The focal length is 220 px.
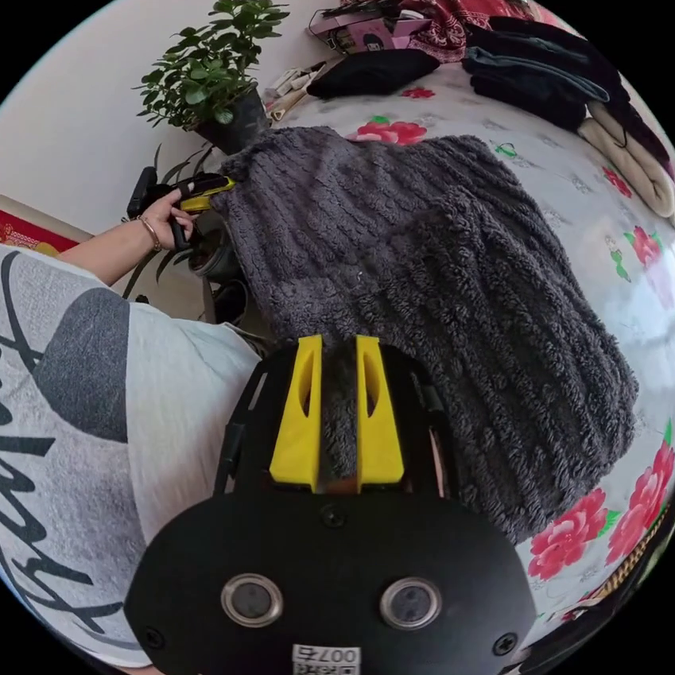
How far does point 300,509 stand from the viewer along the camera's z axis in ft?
0.14

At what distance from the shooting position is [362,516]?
43mm

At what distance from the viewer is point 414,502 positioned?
0.149 ft

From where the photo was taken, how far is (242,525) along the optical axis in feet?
0.13

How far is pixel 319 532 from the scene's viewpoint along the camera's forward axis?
0.130ft

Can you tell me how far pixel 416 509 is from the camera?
4.4 centimetres
